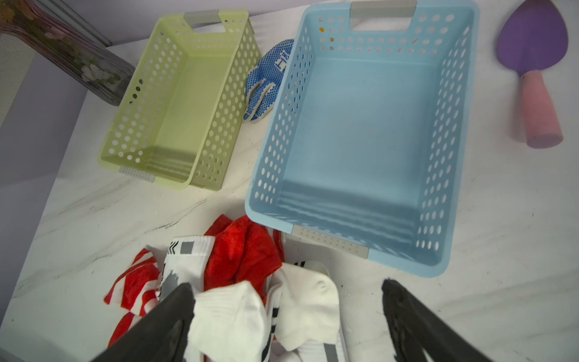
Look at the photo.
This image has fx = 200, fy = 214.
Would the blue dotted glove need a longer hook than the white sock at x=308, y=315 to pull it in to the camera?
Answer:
yes
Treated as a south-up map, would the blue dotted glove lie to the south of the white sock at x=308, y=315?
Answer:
yes
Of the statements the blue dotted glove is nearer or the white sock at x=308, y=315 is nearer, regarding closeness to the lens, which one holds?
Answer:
the white sock is nearer
